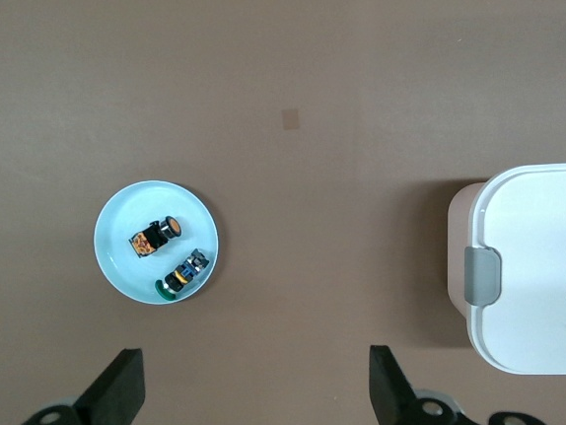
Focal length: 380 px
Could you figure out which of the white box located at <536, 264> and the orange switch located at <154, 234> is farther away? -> orange switch
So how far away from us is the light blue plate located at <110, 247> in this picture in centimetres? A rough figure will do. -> 59
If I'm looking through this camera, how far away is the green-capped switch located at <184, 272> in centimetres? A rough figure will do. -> 55
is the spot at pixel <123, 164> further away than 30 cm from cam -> yes
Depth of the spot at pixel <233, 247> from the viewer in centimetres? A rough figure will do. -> 58
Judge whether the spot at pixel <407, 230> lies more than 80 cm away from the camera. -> no
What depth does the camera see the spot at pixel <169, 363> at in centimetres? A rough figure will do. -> 61
